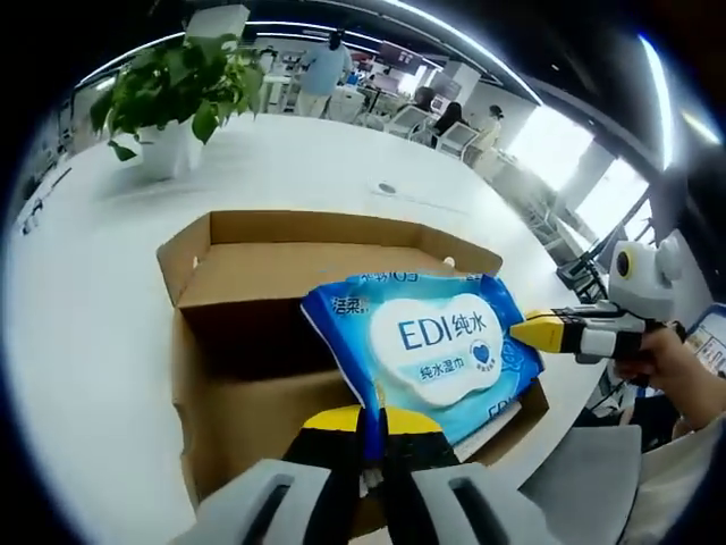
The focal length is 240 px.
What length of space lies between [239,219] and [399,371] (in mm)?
241

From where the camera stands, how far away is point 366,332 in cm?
12.6

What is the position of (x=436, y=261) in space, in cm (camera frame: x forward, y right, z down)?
(30.6, 8.1, -4.4)

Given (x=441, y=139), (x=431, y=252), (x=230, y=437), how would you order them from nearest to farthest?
(x=230, y=437)
(x=431, y=252)
(x=441, y=139)

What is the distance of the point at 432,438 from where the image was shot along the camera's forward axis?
7.6cm

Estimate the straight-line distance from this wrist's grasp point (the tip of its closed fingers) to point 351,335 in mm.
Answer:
32

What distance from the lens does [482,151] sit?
9.063 ft

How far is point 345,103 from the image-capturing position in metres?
2.101

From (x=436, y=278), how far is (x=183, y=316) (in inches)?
6.83

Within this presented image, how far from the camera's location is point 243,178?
0.358 m

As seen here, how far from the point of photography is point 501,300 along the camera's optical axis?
0.186 metres

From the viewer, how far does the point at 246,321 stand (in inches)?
5.93

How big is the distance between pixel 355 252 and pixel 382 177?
1.148ft

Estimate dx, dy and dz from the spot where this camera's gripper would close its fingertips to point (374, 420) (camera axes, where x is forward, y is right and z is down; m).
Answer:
(-0.023, 0.003, 0.008)

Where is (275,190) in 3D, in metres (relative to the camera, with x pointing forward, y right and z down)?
(0.363, -0.173, -0.183)

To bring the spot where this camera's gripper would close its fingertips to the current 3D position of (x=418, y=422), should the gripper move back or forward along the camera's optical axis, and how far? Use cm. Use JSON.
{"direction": "back", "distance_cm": 3.5}

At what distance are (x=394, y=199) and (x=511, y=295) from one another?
1.200ft

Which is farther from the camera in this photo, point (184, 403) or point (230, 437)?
point (230, 437)

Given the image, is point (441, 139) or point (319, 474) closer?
point (319, 474)

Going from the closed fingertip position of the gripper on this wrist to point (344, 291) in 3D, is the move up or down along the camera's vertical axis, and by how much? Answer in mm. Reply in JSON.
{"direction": "up", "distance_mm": 53}

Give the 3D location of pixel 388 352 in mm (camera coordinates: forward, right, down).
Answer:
(123, 7, 30)

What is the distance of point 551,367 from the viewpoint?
34.9 centimetres

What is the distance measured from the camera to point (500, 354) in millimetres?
160

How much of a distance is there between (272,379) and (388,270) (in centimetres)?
15.2

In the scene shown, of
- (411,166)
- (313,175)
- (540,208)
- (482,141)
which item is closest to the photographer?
(313,175)

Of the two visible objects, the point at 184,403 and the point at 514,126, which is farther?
the point at 514,126

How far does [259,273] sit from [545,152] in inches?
210.10
